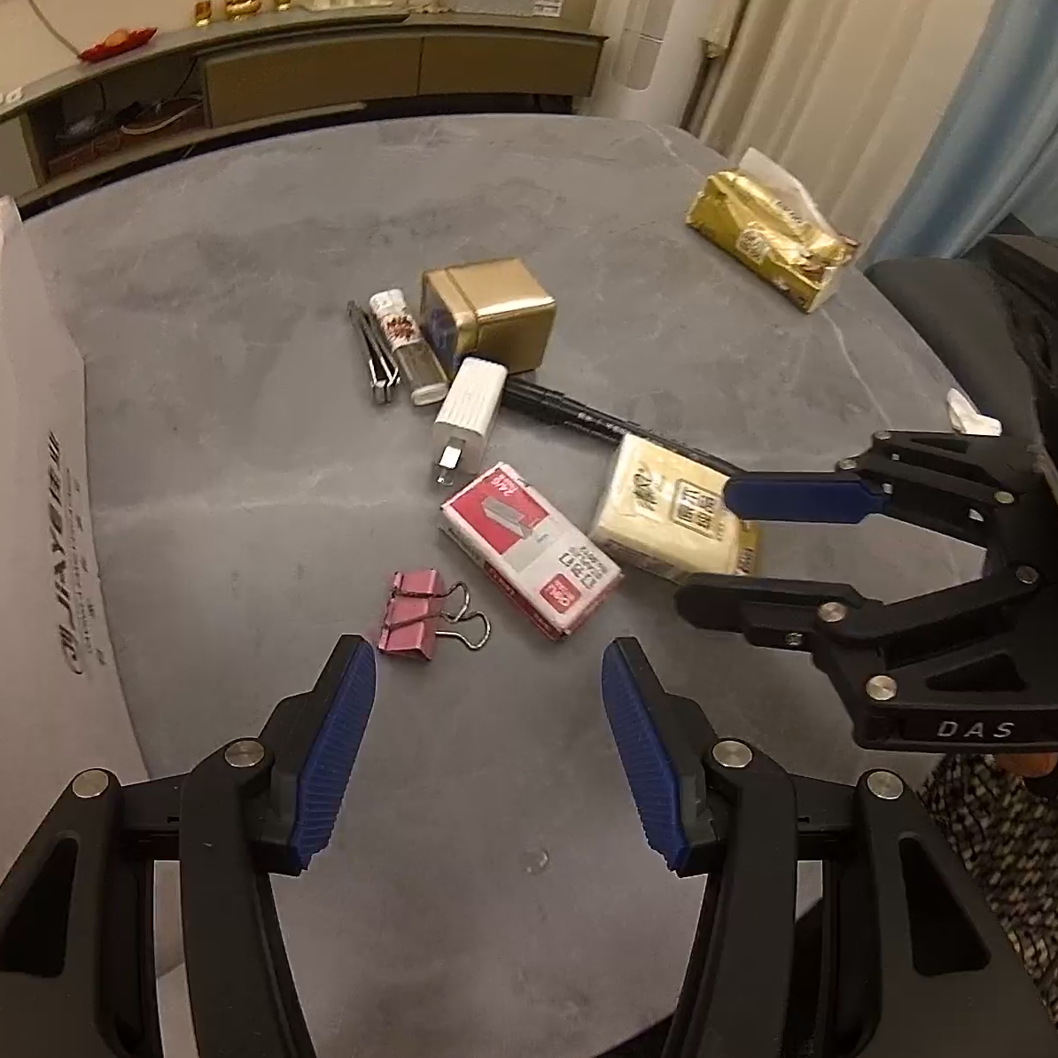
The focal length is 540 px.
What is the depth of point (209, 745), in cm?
16.7
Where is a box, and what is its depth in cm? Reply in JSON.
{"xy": [543, 564], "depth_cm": 20.6}
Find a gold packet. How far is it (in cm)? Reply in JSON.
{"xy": [755, 212], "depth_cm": 35.3}
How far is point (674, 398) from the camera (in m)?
0.28
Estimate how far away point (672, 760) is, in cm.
7.5
